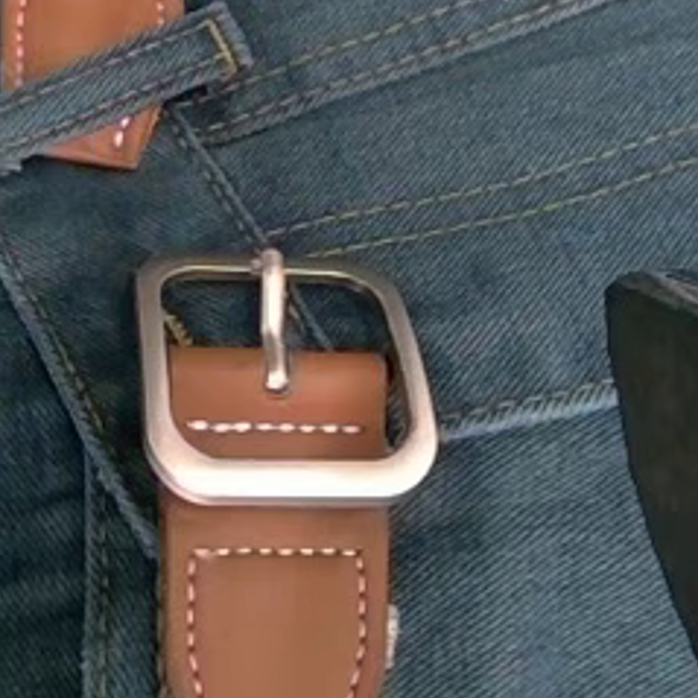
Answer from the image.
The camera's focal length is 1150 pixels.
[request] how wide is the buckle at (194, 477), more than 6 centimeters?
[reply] no
